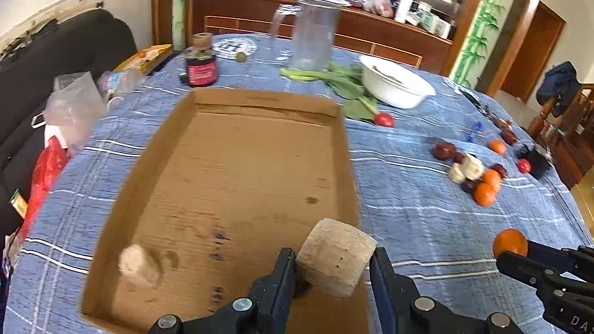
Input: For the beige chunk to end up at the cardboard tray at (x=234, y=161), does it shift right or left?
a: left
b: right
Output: a
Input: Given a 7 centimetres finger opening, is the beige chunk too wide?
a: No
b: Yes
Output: a
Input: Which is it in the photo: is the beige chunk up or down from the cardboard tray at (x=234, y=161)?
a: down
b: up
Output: a
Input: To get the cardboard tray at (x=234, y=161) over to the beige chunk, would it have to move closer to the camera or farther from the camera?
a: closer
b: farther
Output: a
